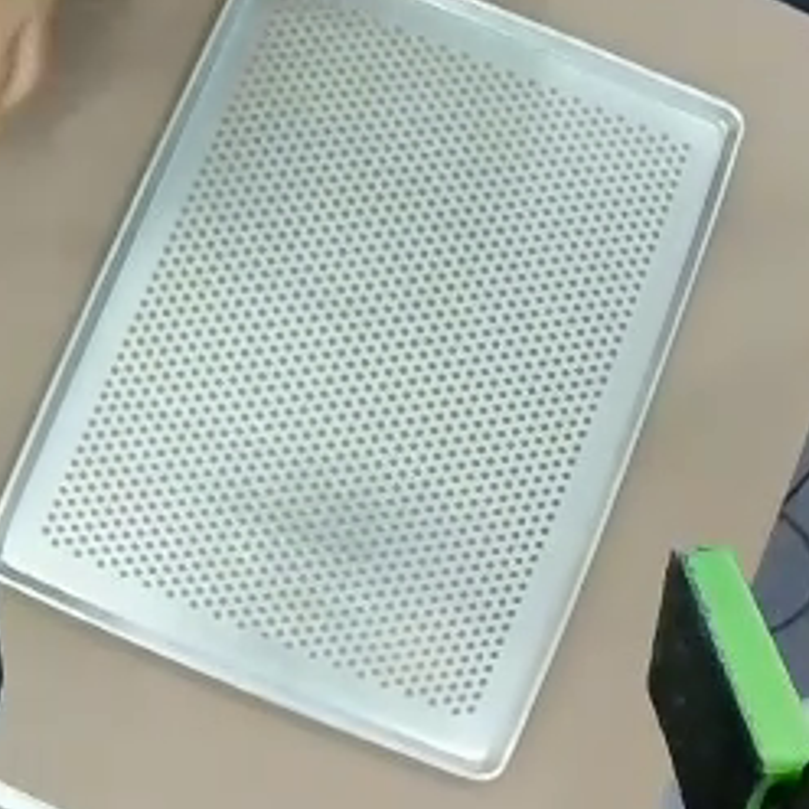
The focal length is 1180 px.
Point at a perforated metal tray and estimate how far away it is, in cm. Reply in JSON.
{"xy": [337, 428], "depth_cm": 63.6}
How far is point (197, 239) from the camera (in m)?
0.656
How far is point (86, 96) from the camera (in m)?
0.672
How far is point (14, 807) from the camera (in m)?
0.728
